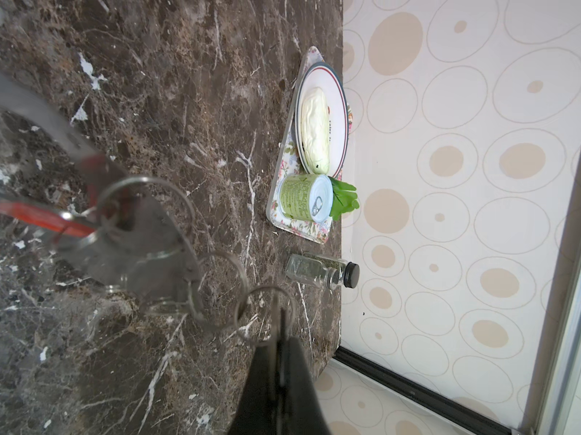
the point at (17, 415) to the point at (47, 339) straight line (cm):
5
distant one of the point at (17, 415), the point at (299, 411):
point at (17, 415)
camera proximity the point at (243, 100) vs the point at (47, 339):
point at (47, 339)
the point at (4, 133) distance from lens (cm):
15
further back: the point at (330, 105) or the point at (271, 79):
point at (330, 105)
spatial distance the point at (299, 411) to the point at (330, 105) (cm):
51
